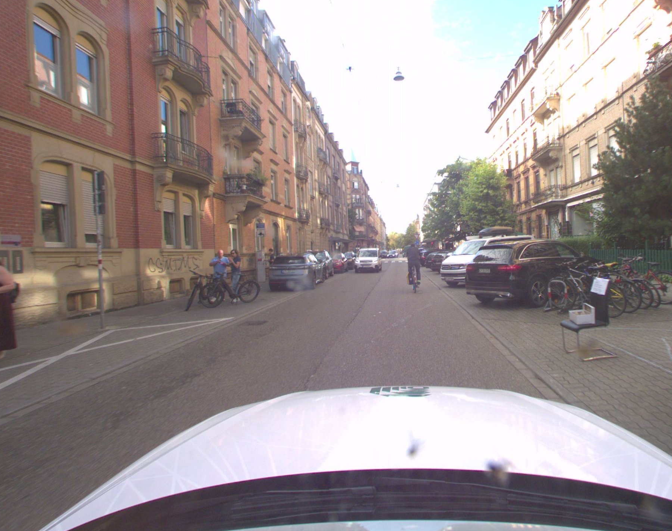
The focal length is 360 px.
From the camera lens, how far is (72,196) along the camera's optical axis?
10.3 metres

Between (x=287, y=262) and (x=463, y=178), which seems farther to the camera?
(x=463, y=178)

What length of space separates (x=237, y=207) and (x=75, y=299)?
825 cm

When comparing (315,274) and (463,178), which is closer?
(315,274)

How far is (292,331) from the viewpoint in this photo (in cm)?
740

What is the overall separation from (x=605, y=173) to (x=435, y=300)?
7.59m

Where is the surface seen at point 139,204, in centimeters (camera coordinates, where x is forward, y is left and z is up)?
(1232, 591, 192)

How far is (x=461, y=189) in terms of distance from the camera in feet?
120

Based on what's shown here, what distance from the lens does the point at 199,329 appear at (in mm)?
7917

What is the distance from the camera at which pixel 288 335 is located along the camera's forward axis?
708cm

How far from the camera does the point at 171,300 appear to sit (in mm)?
13208

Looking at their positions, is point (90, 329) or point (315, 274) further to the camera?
point (315, 274)

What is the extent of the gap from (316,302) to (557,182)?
2238cm

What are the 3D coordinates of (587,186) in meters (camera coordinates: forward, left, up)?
(19.99, -15.69, 4.79)

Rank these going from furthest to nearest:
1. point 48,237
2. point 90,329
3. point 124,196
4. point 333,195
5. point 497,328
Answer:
point 333,195
point 124,196
point 48,237
point 90,329
point 497,328

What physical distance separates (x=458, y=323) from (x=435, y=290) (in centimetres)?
654

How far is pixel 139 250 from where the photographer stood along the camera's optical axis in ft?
40.3

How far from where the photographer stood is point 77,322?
9249 millimetres

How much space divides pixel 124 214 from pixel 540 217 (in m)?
28.9

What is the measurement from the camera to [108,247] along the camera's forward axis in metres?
11.3

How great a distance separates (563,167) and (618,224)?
11835mm

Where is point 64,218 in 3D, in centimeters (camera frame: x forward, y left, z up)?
(1036, 668, 120)

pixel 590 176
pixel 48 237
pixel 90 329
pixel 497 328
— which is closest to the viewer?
pixel 497 328
